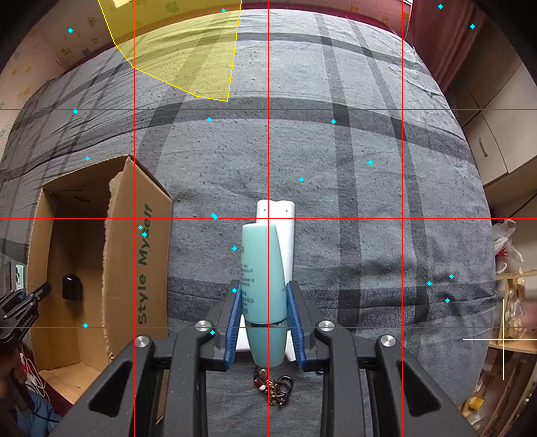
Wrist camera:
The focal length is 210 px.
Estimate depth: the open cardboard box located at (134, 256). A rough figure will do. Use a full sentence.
The open cardboard box located at (134, 256) has a depth from the camera of 172 mm.
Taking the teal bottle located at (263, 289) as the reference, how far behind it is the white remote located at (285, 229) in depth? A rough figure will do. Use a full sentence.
From the camera, the white remote located at (285, 229) is more distant than the teal bottle located at (263, 289) by 134 mm.
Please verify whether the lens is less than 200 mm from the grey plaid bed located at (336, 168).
No.
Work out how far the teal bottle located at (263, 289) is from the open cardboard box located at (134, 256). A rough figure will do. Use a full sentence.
Measured point to point, the teal bottle located at (263, 289) and the open cardboard box located at (134, 256) are 143 mm apart.
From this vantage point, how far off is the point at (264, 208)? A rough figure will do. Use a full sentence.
From the viewpoint of this photo, the point at (264, 208) is 245 mm away.
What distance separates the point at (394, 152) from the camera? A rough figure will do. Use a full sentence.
Along the camera's viewing axis, the point at (394, 152) is 268 mm out.
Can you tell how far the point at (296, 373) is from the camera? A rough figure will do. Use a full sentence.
Seen from the camera, the point at (296, 373) lies at a depth of 210 mm.
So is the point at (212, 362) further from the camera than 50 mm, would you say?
Yes.
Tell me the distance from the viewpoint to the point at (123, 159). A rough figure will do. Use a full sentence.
In camera coordinates, the point at (123, 159) has a depth of 162 mm.
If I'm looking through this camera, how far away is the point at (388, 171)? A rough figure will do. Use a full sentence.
From the viewpoint of this photo, the point at (388, 171) is 260 mm away.
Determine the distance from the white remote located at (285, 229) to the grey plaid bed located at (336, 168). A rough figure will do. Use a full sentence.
A straight line from the white remote located at (285, 229) to the grey plaid bed located at (336, 168) would be 115 mm long.
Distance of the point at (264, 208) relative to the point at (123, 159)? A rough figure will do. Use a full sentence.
The point at (123, 159) and the point at (264, 208) sit about 169 mm from each other.
